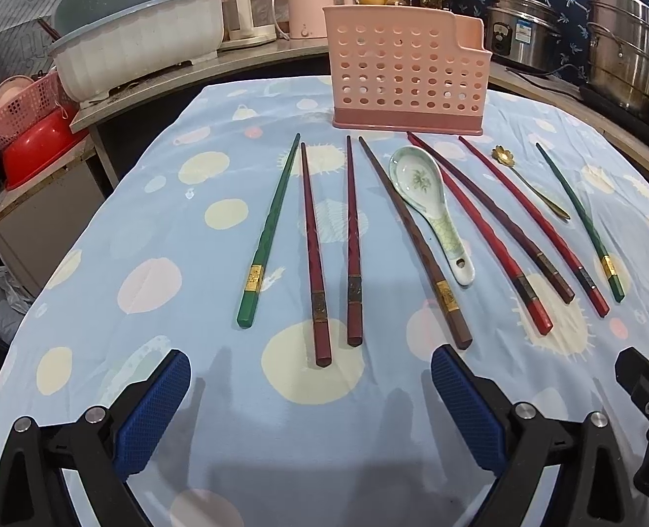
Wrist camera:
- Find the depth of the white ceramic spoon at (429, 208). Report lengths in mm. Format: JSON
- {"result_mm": 210}
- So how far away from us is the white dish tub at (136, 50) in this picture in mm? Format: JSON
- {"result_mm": 412}
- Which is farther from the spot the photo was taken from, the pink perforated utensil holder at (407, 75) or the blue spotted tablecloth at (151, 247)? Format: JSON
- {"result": "pink perforated utensil holder"}
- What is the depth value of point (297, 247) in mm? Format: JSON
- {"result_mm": 192}
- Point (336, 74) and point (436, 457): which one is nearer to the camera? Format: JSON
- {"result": "point (436, 457)"}
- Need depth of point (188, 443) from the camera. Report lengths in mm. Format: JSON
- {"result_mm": 105}
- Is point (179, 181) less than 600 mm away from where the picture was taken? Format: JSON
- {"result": true}
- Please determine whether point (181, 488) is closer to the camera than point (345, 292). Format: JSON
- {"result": true}
